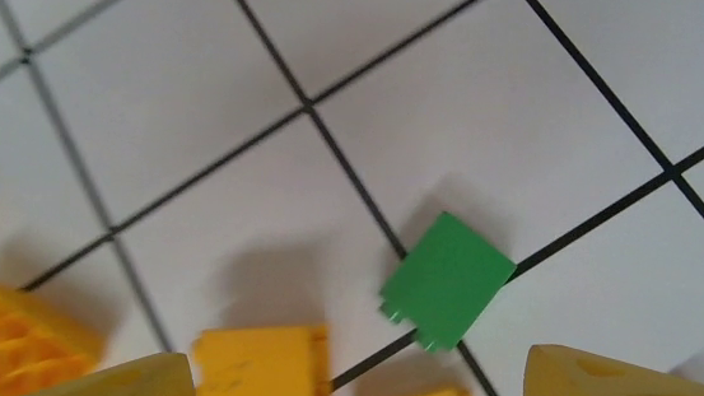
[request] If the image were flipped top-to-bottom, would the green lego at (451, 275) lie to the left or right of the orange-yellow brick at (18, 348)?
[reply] right
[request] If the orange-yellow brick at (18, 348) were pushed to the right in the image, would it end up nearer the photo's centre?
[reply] yes
